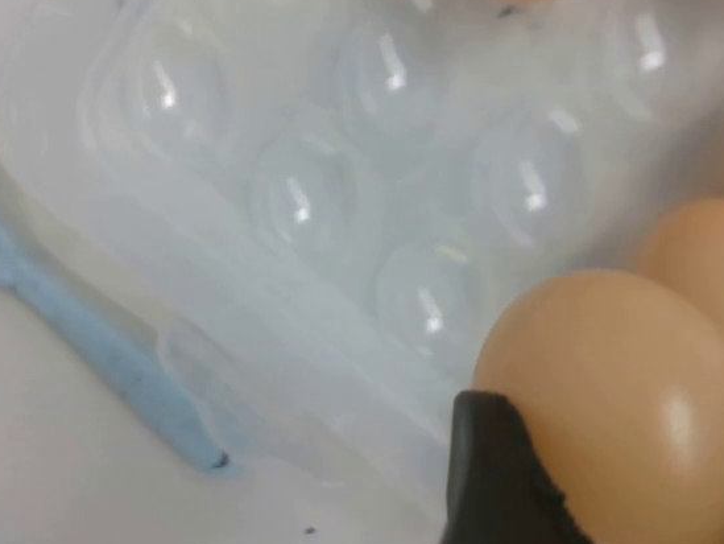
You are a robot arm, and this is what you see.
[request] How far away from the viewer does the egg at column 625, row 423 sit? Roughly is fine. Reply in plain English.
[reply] Measured from the camera, the egg at column 625, row 423 is 11 cm away.
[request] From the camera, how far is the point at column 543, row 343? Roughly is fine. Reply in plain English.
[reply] The point at column 543, row 343 has a depth from the camera of 12 cm.
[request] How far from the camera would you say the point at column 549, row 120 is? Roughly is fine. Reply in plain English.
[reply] In camera coordinates, the point at column 549, row 120 has a depth of 25 cm.
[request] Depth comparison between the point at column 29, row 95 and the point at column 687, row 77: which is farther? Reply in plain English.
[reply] Measured from the camera, the farther of the point at column 29, row 95 and the point at column 687, row 77 is the point at column 29, row 95.
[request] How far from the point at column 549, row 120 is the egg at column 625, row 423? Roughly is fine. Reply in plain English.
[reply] The straight-line distance between the egg at column 625, row 423 and the point at column 549, row 120 is 16 cm.
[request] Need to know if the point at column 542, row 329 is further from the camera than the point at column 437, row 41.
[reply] No.
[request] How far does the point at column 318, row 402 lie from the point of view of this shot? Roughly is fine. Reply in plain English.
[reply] From the lens, the point at column 318, row 402 is about 29 cm away.
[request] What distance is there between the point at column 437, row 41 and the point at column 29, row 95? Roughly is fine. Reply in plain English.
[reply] Measured point to point, the point at column 437, row 41 and the point at column 29, row 95 are 15 cm apart.
